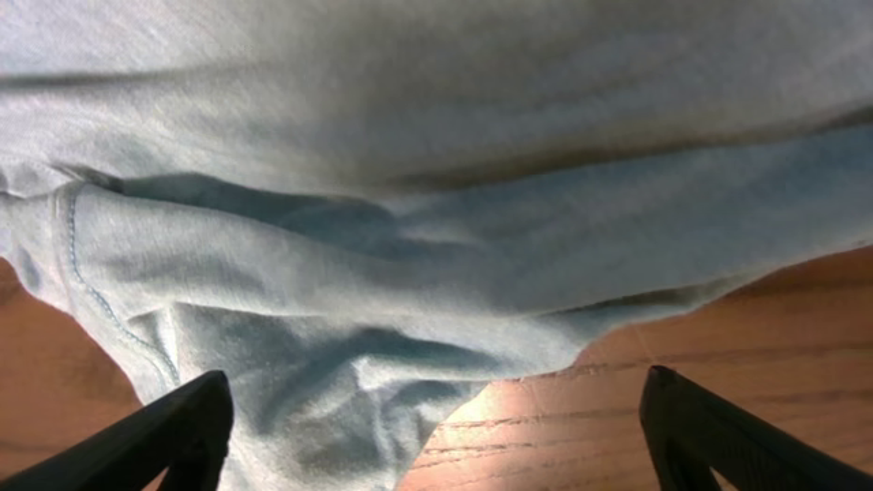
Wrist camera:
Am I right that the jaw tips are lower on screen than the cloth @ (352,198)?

yes

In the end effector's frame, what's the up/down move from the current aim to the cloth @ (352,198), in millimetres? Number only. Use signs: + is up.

+26

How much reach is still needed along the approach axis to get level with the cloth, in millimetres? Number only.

60

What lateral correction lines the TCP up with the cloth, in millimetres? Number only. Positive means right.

-25

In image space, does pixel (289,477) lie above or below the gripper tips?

below

